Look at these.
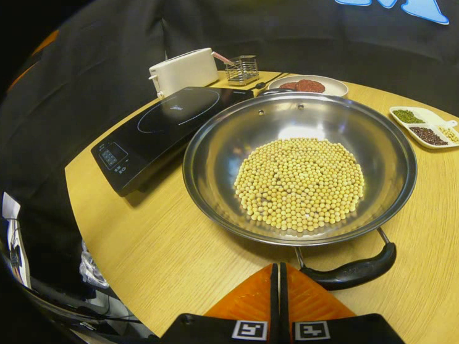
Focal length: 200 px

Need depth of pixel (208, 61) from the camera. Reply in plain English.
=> The image puts pixel (208, 61) at a depth of 58.5 cm.
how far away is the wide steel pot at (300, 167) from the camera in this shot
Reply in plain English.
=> Looking through the camera, the wide steel pot at (300, 167) is about 25.0 cm away.
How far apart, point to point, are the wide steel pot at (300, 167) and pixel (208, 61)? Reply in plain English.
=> The real-world distance between the wide steel pot at (300, 167) and pixel (208, 61) is approximately 56.8 cm.
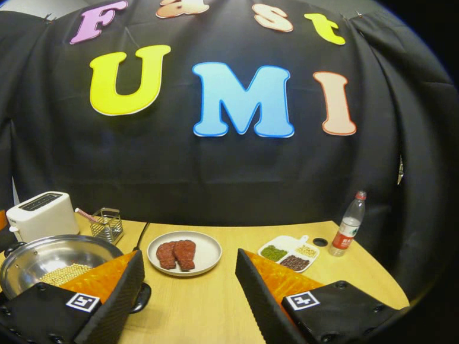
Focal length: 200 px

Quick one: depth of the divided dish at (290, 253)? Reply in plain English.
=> From the lens, the divided dish at (290, 253) is about 49.1 cm away.
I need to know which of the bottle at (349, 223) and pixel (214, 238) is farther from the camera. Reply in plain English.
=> Between the bottle at (349, 223) and pixel (214, 238), the object deeper in the scene is pixel (214, 238).
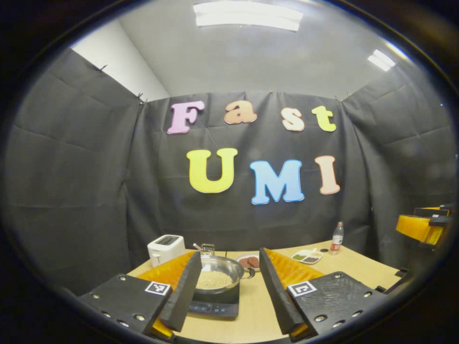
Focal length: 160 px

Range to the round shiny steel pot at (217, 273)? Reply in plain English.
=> As far as I can tell, the round shiny steel pot at (217, 273) is 54.8 cm from the camera.
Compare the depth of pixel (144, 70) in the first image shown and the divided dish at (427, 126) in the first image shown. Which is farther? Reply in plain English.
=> Of the pair pixel (144, 70) in the first image shown and the divided dish at (427, 126) in the first image shown, the one farther out is pixel (144, 70) in the first image shown.
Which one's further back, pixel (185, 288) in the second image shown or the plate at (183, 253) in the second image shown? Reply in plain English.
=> For pixel (185, 288) in the second image shown versus the plate at (183, 253) in the second image shown, the deeper object is the plate at (183, 253) in the second image shown.
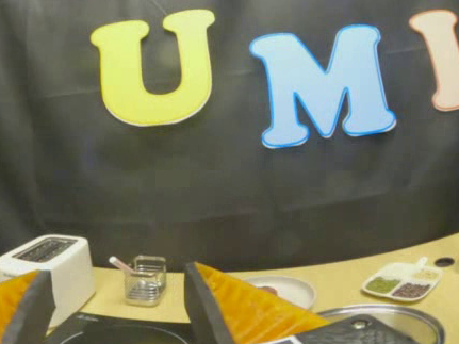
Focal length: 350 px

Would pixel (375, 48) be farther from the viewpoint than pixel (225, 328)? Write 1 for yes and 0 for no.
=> 1
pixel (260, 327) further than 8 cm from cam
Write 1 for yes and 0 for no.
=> 1
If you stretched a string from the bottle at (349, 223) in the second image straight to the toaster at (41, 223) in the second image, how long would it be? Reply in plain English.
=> The bottle at (349, 223) in the second image and the toaster at (41, 223) in the second image sit about 82.2 cm from each other.
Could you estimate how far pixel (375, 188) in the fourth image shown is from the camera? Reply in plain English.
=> The distance between the lens and pixel (375, 188) in the fourth image shown is 91.9 cm.
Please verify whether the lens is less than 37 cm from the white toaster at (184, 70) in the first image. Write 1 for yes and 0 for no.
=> 0
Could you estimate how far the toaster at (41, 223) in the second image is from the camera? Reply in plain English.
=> The toaster at (41, 223) in the second image is at a depth of 27.7 cm.
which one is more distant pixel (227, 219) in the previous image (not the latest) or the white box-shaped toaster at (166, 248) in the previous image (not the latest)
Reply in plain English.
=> Comparing how far pixel (227, 219) in the previous image (not the latest) and the white box-shaped toaster at (166, 248) in the previous image (not the latest) are from the camera, the farther is pixel (227, 219) in the previous image (not the latest).
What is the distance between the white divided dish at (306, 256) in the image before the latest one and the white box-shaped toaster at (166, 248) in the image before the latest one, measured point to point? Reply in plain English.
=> The distance separating the white divided dish at (306, 256) in the image before the latest one and the white box-shaped toaster at (166, 248) in the image before the latest one is roughly 76.2 cm.
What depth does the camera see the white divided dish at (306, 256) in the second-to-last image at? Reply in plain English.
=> The depth at the white divided dish at (306, 256) in the second-to-last image is 66.7 cm.
